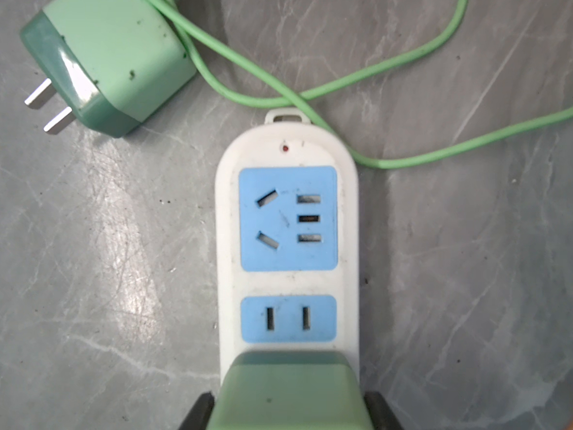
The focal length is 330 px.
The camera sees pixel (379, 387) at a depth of 14.5 centimetres.
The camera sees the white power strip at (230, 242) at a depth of 11.5 centimetres.
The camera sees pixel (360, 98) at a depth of 14.0 centimetres.
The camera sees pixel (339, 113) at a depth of 14.1 centimetres.
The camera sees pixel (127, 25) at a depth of 11.7 centimetres.
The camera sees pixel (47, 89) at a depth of 12.9 centimetres.
